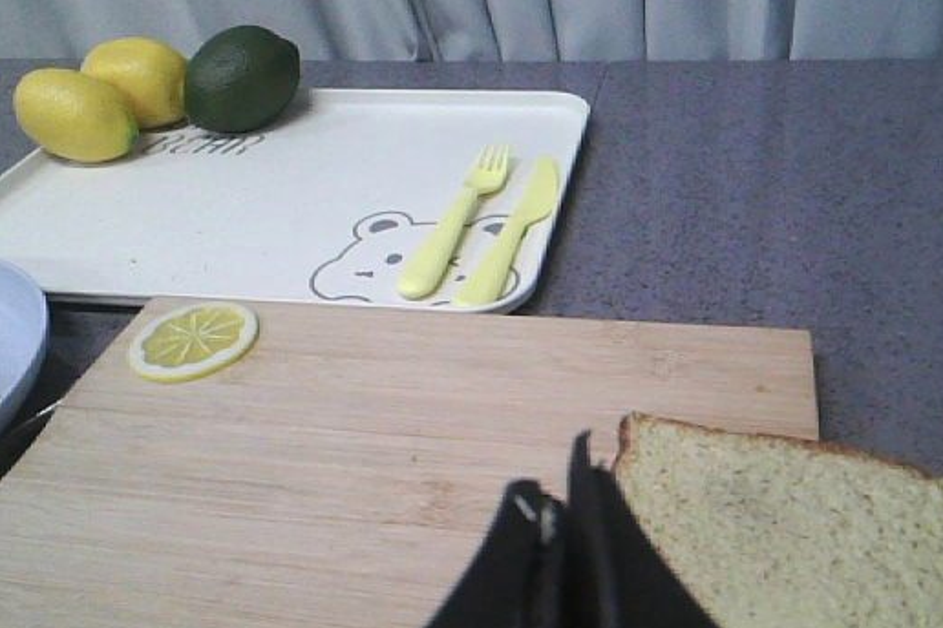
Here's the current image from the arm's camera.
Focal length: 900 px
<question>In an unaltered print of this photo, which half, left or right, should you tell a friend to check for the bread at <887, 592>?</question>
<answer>right</answer>
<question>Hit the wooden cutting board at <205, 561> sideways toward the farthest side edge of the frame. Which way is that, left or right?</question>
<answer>right</answer>
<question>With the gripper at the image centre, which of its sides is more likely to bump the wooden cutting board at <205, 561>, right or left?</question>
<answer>left</answer>
